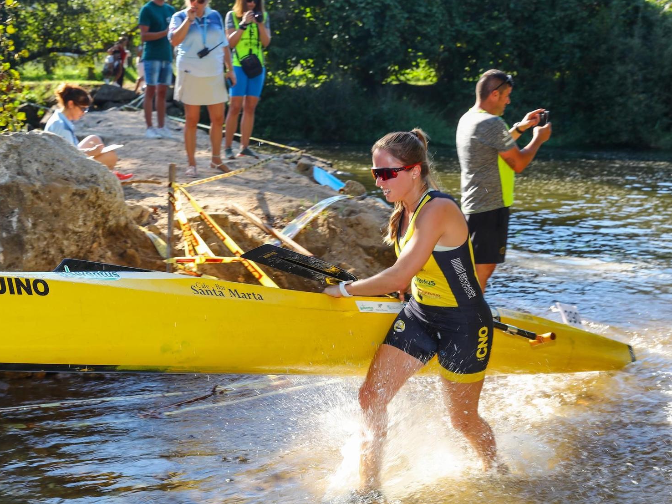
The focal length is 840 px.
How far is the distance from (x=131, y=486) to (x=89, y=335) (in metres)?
0.82

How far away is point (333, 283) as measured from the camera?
15.9 ft

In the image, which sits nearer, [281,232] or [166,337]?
[166,337]

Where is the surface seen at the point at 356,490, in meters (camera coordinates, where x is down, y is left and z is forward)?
(1.18, -0.10, 4.21)

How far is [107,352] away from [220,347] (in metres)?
0.62

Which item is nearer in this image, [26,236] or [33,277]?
[33,277]

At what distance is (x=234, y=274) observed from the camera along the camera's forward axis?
6982 millimetres

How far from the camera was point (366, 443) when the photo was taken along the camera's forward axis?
4.22 meters

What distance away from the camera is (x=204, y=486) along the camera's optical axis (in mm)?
4248

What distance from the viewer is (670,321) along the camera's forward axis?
24.2ft

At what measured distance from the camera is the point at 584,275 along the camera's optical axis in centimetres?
926

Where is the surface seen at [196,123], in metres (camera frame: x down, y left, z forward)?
(-1.35, 1.47, 8.80)

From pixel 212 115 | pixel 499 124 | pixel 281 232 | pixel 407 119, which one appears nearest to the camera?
pixel 499 124

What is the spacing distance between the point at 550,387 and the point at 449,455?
4.87ft

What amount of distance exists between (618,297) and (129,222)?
4.67 m

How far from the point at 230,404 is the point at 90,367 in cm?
120

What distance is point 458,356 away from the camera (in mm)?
4027

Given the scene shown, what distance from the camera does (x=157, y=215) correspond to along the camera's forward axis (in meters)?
7.46

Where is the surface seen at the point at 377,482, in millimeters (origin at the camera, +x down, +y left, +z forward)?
(1161, -208, 4277)

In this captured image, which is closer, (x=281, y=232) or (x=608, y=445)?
(x=608, y=445)

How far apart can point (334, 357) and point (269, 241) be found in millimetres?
2341

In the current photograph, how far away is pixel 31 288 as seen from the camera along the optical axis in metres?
4.30

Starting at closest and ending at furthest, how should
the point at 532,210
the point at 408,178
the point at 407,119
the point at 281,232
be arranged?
1. the point at 408,178
2. the point at 281,232
3. the point at 532,210
4. the point at 407,119
